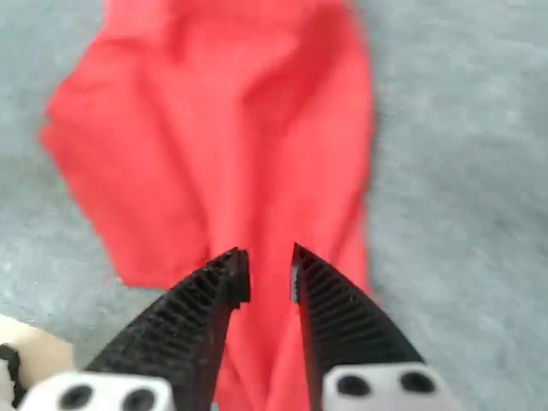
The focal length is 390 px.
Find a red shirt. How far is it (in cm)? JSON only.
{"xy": [223, 129], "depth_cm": 23.2}
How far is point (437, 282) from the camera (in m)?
0.23
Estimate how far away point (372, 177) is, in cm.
22.5
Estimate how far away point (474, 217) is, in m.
0.22
